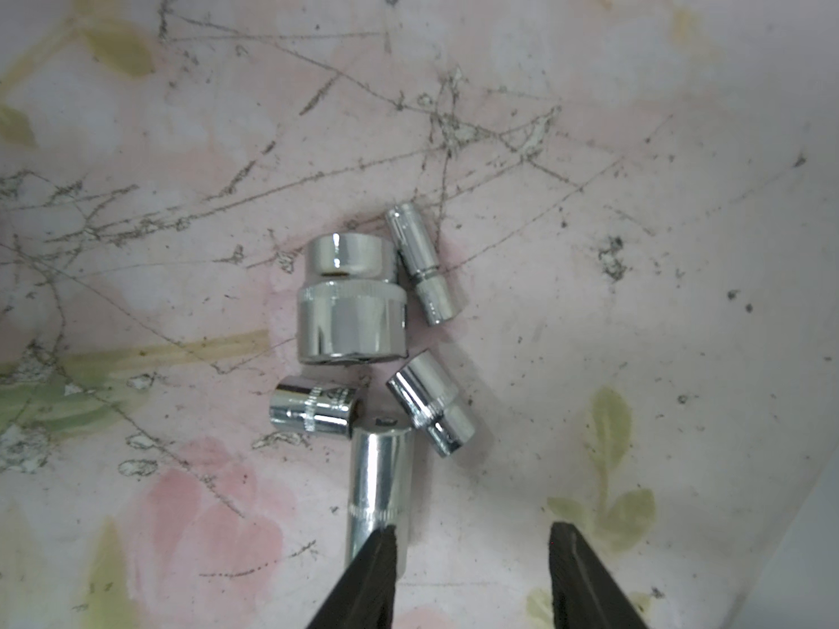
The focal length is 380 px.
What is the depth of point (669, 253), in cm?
12.2
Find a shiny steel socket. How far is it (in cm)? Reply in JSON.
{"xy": [424, 386], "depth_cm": 11.4}
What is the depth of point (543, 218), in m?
0.125
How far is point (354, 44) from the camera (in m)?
0.127
